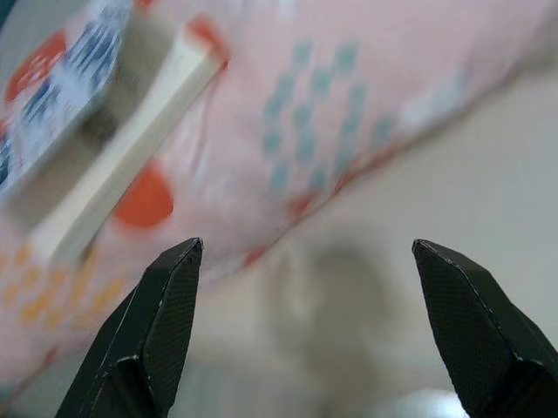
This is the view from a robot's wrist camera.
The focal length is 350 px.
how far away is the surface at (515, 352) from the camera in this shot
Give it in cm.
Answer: 6.7 cm
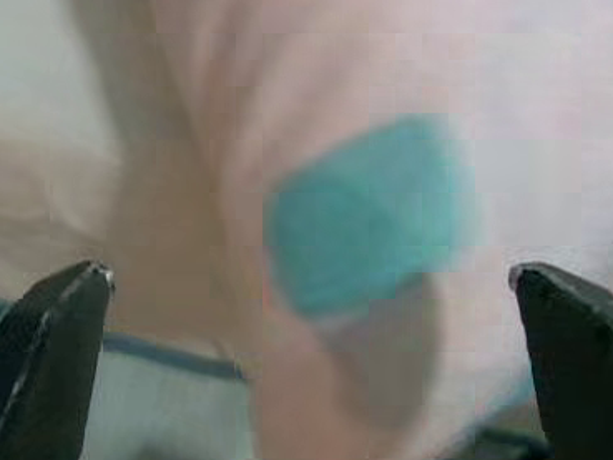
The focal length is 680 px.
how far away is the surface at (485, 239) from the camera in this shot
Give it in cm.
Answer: 13.8 cm
